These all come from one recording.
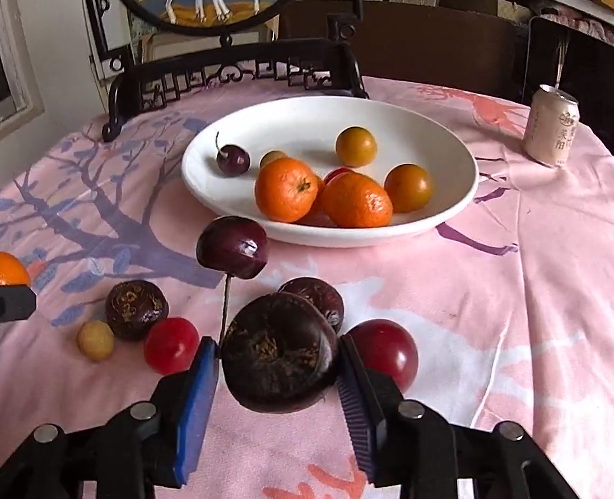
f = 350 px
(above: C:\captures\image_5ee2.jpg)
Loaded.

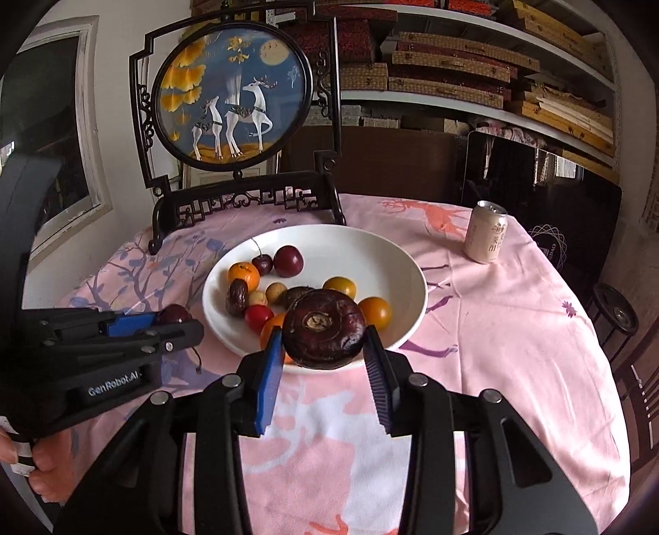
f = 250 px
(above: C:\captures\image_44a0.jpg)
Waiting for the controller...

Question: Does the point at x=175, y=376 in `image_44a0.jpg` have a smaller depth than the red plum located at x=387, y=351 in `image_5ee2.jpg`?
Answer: no

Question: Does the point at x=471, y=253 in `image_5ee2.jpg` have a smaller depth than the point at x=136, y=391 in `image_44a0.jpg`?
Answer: no

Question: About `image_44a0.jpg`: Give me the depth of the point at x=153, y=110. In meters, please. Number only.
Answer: 0.318

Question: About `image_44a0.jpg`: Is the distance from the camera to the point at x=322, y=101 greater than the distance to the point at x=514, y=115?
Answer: no

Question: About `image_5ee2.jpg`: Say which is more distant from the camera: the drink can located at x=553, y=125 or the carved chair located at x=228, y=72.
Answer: carved chair

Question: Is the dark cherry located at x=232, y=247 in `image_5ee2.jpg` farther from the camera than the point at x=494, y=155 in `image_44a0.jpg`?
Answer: no

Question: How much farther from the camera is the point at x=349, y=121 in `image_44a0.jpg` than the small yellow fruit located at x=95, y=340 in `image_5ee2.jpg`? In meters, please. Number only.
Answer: 0.875

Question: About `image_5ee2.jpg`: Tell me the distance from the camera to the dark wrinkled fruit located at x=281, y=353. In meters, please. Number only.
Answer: 0.107

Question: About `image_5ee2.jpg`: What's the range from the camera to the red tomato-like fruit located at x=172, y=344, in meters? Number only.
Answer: 0.159

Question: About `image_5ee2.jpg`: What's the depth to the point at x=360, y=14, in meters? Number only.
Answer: 0.411

